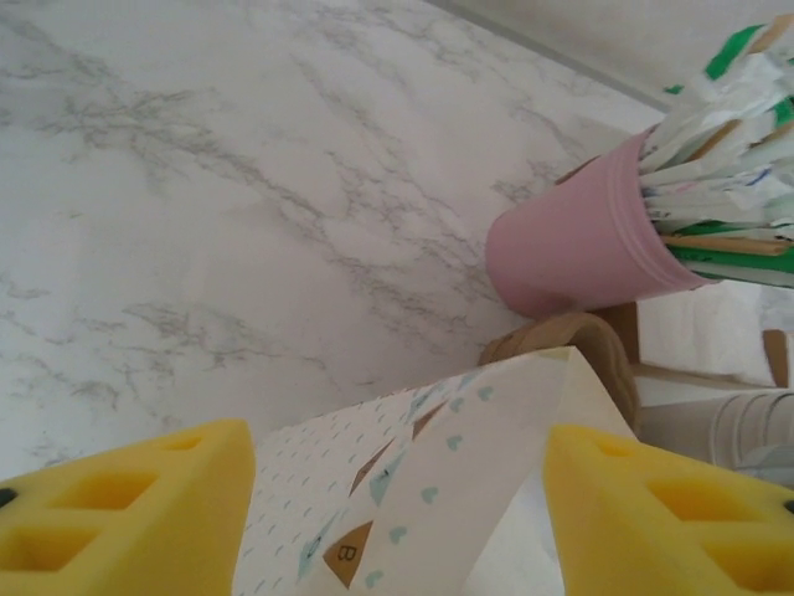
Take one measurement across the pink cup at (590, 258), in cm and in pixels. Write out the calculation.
Physical size ~ 9.5 cm
Edge pixels: (559, 185), (609, 304)
Size in the image = sqrt((609 - 559)**2 + (304 - 185)**2) = 129 px
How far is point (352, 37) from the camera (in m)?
0.410
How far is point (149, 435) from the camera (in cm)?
29.2
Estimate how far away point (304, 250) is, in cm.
35.5
